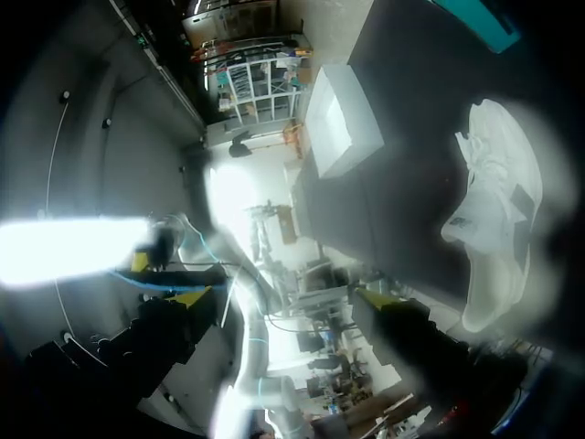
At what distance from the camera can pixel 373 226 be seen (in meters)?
0.612

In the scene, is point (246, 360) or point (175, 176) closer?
point (246, 360)

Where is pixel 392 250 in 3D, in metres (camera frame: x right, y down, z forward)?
(0.315, 0.084, 0.510)

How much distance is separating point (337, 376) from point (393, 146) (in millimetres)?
4556

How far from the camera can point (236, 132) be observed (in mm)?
4745

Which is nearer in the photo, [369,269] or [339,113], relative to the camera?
[339,113]

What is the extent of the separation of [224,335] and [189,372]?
1.796 metres

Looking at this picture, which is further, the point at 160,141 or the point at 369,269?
the point at 160,141

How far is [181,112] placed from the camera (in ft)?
11.401

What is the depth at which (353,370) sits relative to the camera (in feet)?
9.402

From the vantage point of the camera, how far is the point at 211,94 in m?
4.072

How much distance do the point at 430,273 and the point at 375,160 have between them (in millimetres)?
347

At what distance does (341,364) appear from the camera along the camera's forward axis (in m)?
3.151

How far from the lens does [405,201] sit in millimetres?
409

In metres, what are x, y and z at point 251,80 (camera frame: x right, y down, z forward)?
(-0.671, -2.738, 2.950)

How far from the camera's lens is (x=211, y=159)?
185.67 inches

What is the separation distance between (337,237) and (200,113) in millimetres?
5352
